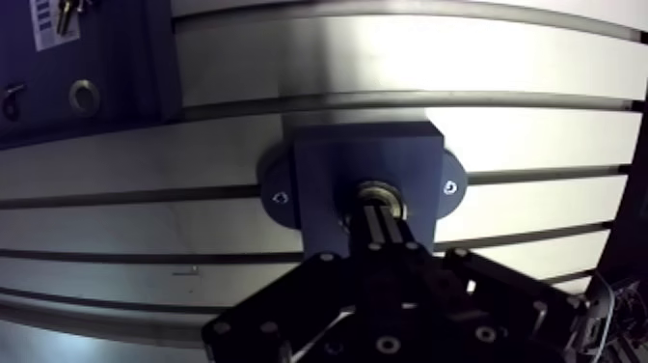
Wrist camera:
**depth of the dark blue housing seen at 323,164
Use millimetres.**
179

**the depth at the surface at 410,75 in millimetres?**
183

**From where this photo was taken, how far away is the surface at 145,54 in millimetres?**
151

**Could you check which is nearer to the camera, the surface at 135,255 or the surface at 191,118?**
surface at 191,118

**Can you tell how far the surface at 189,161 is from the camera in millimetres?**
207

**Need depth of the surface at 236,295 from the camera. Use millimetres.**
255

